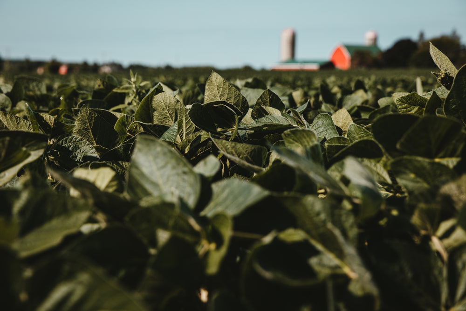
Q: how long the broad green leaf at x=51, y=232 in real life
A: 10 cm
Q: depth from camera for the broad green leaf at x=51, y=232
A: 54 cm
